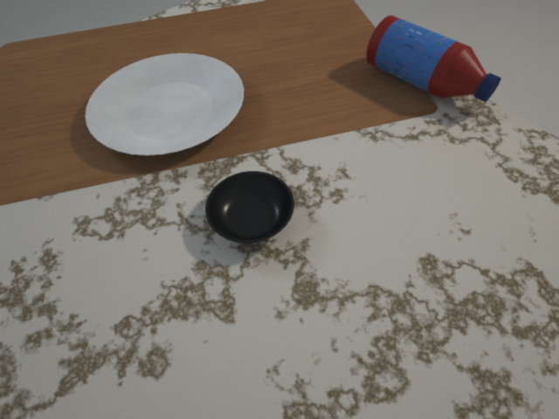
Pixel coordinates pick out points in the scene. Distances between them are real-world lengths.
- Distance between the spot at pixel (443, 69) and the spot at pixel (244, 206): 11in
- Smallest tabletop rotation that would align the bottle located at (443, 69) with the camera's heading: 42 degrees
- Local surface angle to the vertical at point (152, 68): 65 degrees
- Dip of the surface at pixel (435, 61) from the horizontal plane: 51 degrees
